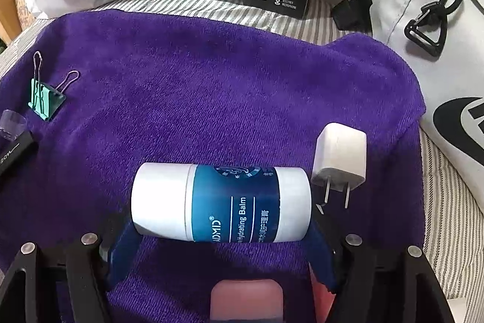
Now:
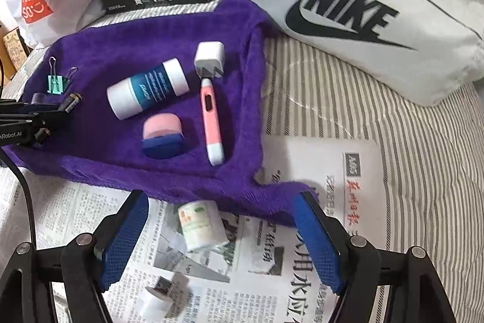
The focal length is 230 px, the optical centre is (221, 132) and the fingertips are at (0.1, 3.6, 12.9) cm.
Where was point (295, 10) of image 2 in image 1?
[456, 108]
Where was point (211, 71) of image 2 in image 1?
[336, 184]
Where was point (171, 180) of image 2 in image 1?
out of view
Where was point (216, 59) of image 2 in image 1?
[360, 174]
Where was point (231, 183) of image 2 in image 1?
out of view
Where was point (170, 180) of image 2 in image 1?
out of view
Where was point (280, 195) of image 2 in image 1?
out of view
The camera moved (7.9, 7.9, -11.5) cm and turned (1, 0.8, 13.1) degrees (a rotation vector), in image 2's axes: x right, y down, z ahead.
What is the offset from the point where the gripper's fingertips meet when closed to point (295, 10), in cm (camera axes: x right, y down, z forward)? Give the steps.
In image 1: (456, 108)
Lens distortion: too large to triangulate
Depth by eye ≈ 21.6 cm
Right of the camera ≈ 8.1 cm
Down from the camera ≈ -13.3 cm
From the fingertips = (right, down, depth) − fingertips = (8.1, -13.3, 21.6) − (0.1, 3.6, 12.9) = (8.0, -16.9, 8.7) cm
Between the fingers? no
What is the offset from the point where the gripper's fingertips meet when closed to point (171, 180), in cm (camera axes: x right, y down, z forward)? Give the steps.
In image 1: out of view, so can't triangulate
Depth by eye ≈ 14.8 cm
Right of the camera ≈ -3.4 cm
Down from the camera ≈ 3.2 cm
From the fingertips = (right, down, depth) − fingertips = (-3.4, 3.2, 14.8) − (0.1, 3.6, 12.9) = (-3.5, -0.4, 1.9) cm
Between the fingers? no
